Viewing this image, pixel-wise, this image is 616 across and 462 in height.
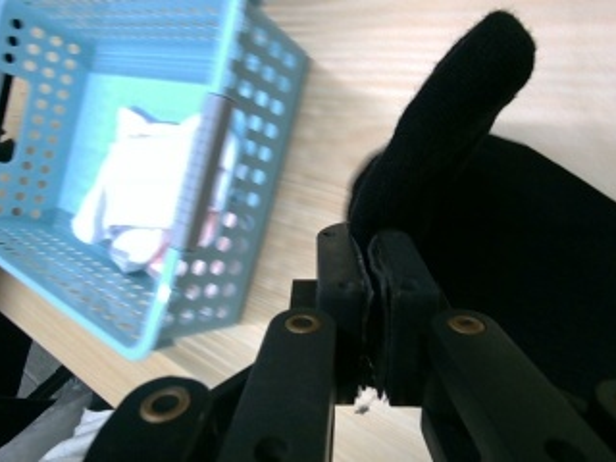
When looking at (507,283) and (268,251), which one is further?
(268,251)

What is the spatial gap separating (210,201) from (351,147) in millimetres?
94

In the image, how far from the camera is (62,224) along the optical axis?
16.84 inches

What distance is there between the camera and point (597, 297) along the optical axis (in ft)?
0.60

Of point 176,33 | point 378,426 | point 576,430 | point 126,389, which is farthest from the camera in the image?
point 126,389

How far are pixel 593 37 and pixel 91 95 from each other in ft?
1.38

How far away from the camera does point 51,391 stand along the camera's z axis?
1.39 meters

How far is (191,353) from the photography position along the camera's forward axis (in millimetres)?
316

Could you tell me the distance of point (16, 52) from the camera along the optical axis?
1.234 ft

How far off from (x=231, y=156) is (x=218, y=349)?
14.1 cm

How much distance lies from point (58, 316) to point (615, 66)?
0.48 metres

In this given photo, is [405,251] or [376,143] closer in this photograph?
[405,251]

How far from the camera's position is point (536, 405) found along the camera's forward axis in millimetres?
52

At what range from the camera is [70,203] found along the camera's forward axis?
0.43m

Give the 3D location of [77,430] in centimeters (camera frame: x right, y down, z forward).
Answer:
(-26.9, 23.3, 49.4)

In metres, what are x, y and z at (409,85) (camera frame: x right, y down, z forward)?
(0.059, -0.085, 0.241)

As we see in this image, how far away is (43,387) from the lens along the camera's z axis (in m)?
1.38

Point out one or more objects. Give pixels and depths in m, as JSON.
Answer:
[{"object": "white sock", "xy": [147, 181], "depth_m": 0.313}, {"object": "light blue perforated basket", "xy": [137, 289], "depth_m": 0.318}, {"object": "black sock", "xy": [539, 251], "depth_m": 0.196}]
